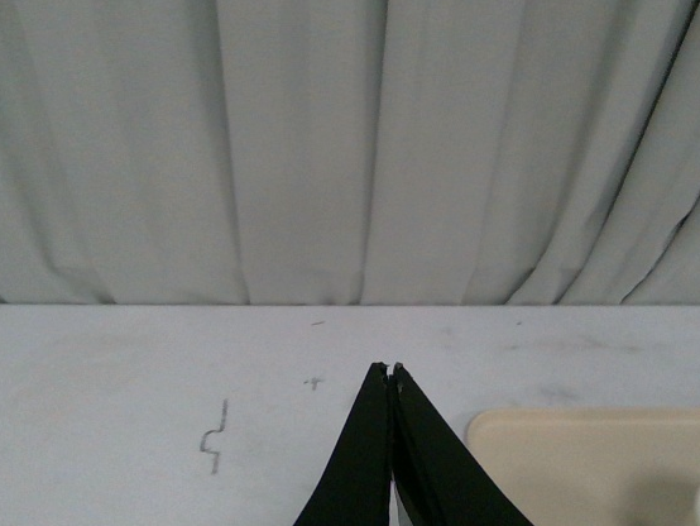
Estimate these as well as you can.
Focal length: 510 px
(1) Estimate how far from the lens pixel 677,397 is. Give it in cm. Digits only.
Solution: 45.3
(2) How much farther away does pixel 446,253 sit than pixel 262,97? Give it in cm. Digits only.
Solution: 11.0
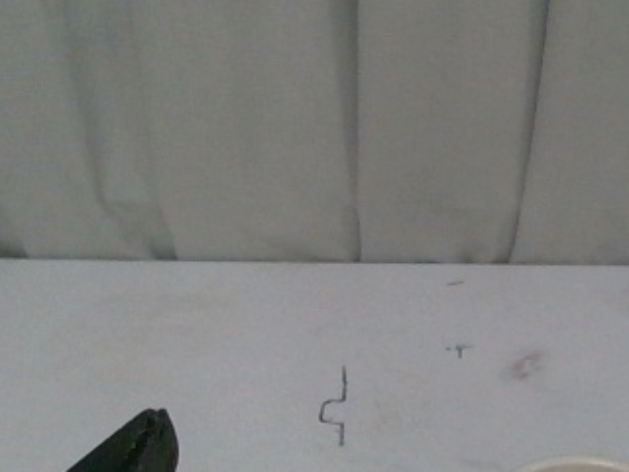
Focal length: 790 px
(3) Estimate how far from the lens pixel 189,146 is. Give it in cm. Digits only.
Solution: 55.7
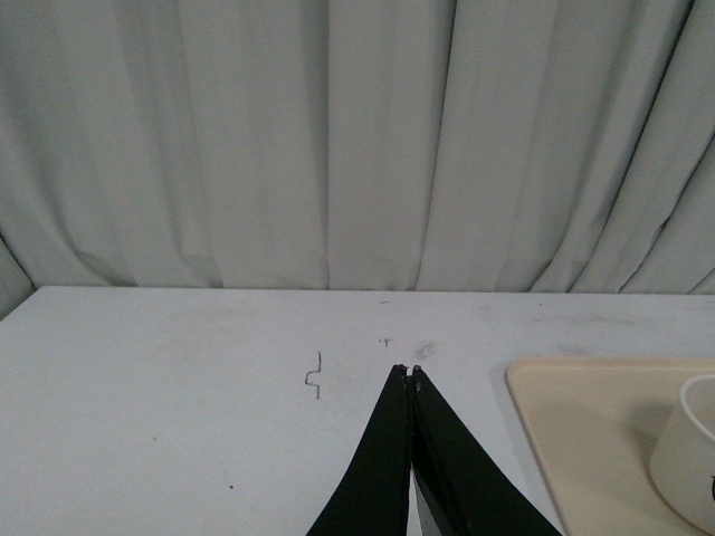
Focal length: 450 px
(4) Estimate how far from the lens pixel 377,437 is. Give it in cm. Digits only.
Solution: 7.5
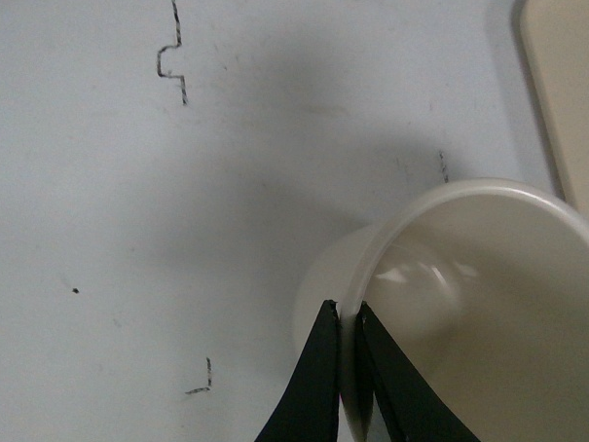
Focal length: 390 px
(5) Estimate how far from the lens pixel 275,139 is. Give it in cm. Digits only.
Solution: 21.3
